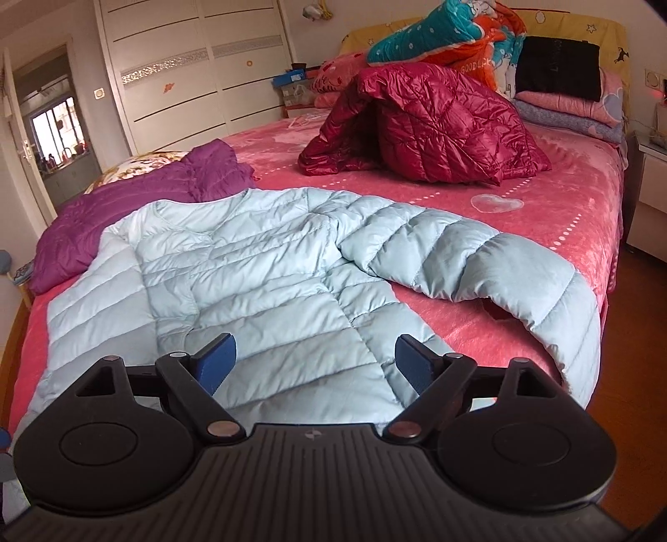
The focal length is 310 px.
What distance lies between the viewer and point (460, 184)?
0.51 metres

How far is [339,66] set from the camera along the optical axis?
4.827 feet

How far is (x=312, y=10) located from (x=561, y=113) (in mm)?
1971

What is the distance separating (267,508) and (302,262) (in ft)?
0.93

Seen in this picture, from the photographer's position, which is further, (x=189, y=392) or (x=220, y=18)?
(x=220, y=18)

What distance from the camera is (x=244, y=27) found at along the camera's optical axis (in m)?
2.00

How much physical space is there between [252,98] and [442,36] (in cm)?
197.9

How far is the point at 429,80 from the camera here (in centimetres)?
44.7

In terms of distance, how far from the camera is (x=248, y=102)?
235.4 centimetres

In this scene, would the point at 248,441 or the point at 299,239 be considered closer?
the point at 248,441

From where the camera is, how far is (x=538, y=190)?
45.1cm

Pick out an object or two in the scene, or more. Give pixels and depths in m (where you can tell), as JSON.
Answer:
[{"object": "white nightstand", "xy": [650, 184]}, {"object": "pink bedspread", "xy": [555, 196], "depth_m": 0.421}, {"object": "dark red quilted jacket", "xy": [425, 129], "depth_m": 0.468}]

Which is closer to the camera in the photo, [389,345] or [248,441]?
[248,441]

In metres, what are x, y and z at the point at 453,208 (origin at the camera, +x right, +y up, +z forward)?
(0.183, 0.103, 0.433)

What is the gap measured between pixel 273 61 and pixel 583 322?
2.98 m

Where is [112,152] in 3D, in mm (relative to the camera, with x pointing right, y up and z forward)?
(-1915, 1105, 2113)

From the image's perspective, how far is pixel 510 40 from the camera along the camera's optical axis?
2.821 ft

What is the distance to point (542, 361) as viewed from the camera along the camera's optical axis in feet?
0.70
